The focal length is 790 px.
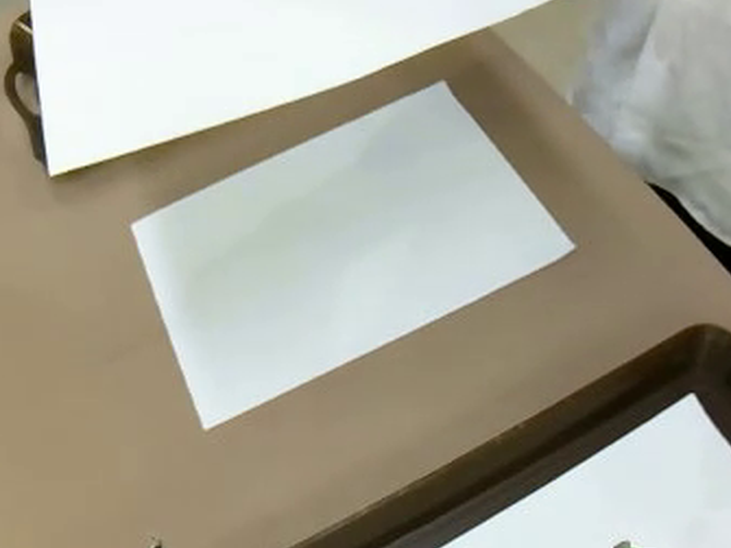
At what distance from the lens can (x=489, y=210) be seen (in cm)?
59.4

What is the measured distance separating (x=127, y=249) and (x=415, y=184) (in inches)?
9.47

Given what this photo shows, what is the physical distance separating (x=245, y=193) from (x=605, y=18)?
0.354m

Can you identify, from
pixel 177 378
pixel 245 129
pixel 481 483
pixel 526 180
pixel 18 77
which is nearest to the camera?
pixel 481 483

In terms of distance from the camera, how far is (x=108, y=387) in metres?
0.559

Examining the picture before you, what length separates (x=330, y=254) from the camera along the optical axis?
59.4 cm

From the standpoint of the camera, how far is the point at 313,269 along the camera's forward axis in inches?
23.16

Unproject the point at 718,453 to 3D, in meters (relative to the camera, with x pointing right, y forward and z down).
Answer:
(0.224, 0.455, 0.111)

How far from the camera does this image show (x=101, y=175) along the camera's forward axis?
686 millimetres

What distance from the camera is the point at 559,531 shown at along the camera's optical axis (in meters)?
0.446

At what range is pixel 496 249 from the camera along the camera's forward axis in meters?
0.573

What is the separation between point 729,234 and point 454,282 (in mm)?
309

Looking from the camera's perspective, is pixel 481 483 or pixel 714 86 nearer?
pixel 481 483

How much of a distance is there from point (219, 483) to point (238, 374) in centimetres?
8.1

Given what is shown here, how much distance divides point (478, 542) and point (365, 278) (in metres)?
0.214

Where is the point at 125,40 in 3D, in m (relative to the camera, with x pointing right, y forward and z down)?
(-0.136, 0.420, -0.133)

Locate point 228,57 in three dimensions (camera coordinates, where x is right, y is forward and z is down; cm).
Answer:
(-7.5, 41.5, -11.8)

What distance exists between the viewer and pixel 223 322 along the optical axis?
576 mm

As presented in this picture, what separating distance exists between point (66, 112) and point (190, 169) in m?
0.287

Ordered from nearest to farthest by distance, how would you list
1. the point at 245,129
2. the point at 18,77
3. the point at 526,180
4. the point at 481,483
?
1. the point at 481,483
2. the point at 526,180
3. the point at 245,129
4. the point at 18,77

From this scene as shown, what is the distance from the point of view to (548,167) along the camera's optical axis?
0.610 m

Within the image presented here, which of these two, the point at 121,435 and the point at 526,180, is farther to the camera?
the point at 526,180
